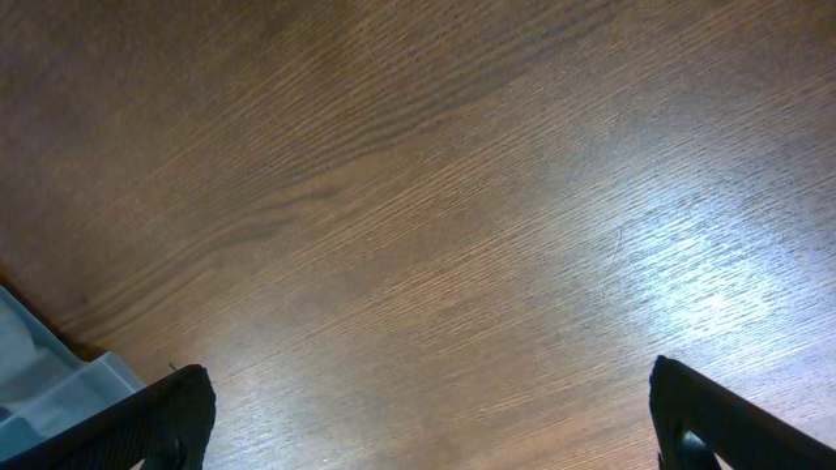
Operator: Which way is the container located at (x=54, y=391) from the fingertips, left or right, and how far (m)? Positive means right.
Robot: -0.266
Operator: Along the line the hand is pointing, how far ahead of the fingertips does the container located at (x=54, y=391) lie (m)?
Robot: 0.159
Operator: Homework: in the wrist camera image, how far above or below the gripper axis is the container located at (x=54, y=391) (m)? Positive means up.
Robot: -0.163
